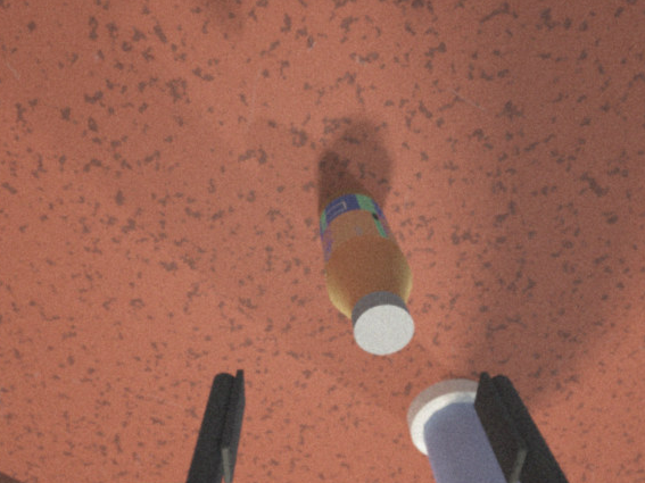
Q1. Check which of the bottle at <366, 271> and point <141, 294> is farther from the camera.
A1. point <141, 294>

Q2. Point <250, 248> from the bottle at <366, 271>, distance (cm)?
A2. 14.9

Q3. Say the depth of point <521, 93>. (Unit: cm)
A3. 32.7

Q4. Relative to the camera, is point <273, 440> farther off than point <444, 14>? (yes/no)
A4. Yes

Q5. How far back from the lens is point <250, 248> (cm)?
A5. 36.7

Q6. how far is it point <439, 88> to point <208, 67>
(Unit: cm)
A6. 16.4

